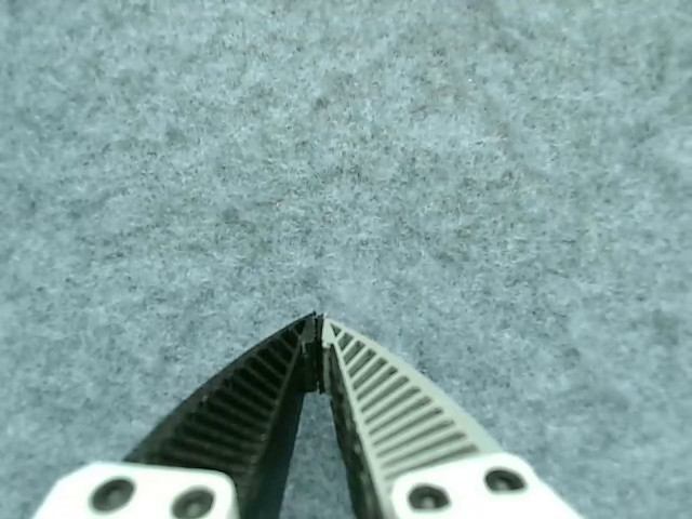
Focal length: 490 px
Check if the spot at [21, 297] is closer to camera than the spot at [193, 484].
no
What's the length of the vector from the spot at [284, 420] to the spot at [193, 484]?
Close to 1.2 in.
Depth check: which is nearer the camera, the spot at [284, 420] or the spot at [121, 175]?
The spot at [284, 420], by the look of it.
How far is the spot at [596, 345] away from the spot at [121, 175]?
5.4 in or so.
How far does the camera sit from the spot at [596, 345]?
The camera is 5.3 in from the spot at [596, 345].
